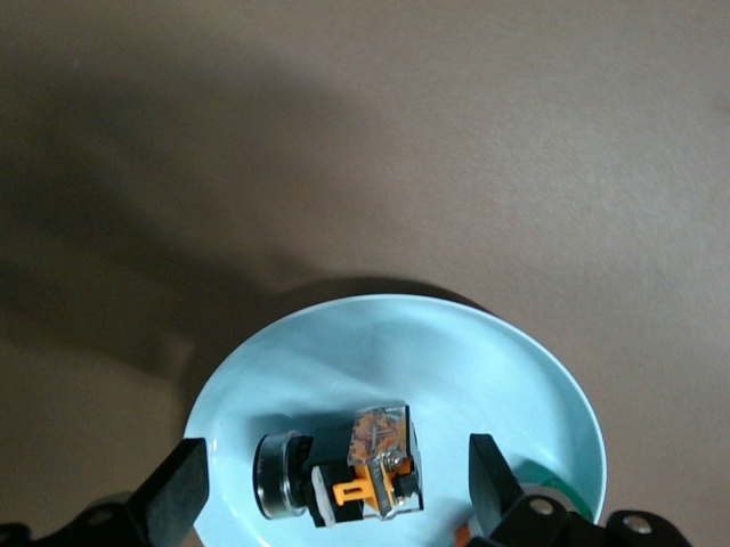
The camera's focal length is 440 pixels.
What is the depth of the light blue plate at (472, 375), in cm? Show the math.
Physical span ≈ 17.1 cm
Edges: (188, 420), (595, 420)
Span in pixels = 595 − 188 = 407 px
Depth = focal length × physical span / span in pixels = 440 × 17.1 / 407 = 18.5 cm
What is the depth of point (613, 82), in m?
0.159
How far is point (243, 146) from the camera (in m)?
0.171
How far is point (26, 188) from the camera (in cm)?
17.9
